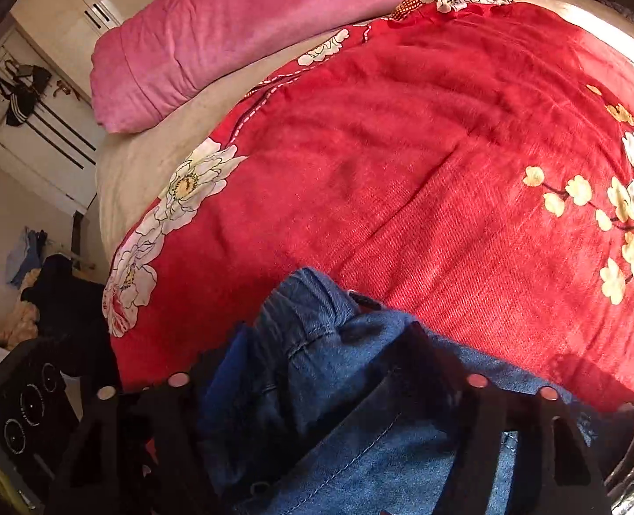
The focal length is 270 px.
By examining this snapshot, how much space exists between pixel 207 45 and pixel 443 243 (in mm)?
448

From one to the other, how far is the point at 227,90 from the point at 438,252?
1.252ft

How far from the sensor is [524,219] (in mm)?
111

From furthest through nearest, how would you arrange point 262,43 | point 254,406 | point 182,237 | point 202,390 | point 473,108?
point 262,43 → point 182,237 → point 473,108 → point 254,406 → point 202,390

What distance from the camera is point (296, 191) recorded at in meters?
0.176

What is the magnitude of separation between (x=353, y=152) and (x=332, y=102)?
0.064 metres

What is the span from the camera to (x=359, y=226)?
0.148 metres

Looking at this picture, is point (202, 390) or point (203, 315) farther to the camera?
point (203, 315)

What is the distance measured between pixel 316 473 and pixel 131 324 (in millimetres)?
192

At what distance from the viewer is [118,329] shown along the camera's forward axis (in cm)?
18.4

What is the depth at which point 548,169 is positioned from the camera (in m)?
0.110

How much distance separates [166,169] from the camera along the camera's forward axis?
0.933 feet

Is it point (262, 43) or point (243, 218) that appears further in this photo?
point (262, 43)

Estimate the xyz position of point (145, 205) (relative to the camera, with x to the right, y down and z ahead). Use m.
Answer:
(-0.199, -0.060, 0.265)

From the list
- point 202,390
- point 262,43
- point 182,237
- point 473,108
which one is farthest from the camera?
point 262,43

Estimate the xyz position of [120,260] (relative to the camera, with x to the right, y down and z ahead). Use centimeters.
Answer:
(-19.5, 0.3, 21.6)

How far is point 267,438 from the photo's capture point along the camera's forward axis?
90 mm

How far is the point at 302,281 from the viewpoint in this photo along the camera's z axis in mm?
106

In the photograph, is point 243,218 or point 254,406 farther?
point 243,218

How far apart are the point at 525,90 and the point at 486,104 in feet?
0.150

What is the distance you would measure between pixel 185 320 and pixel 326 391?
0.124 meters

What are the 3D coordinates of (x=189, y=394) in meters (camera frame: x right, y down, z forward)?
(-0.040, 0.042, 0.069)

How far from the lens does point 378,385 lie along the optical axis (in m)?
0.087
